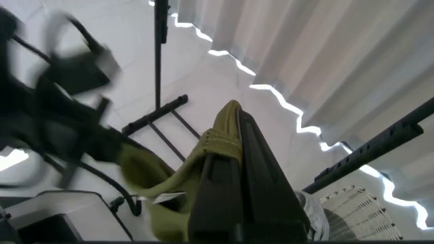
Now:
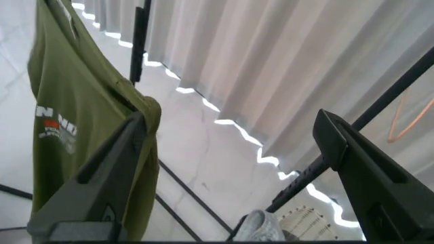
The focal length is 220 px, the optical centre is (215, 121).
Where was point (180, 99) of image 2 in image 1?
[213, 62]
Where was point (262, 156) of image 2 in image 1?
[302, 125]
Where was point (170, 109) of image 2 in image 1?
[203, 73]
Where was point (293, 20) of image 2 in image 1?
out of view
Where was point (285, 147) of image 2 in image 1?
[329, 116]
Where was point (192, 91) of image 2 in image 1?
[226, 53]
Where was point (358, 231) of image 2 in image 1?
[413, 212]
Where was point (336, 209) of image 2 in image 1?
[387, 185]
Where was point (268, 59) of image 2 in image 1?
[316, 11]
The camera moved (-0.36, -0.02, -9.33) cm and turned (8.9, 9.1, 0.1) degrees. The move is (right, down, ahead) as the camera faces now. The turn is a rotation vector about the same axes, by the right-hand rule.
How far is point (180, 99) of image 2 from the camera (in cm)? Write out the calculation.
In image 1: (213, 62)
Lens distortion: small
Corrected for the turn = (213, 62) rotated by (-8.9, -9.1, -0.1) degrees = (178, 97)
Disparity in x = 178 - 180 = -2 px, too small to triangulate
Depth ≈ 164.3 cm
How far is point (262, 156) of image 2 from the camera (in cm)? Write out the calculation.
In image 1: (302, 125)
Lens distortion: small
Corrected for the turn = (302, 125) rotated by (-8.9, -9.1, -0.1) degrees = (265, 158)
Disparity in x = 265 - 262 = 3 px, too small to triangulate
Depth ≈ 148.0 cm
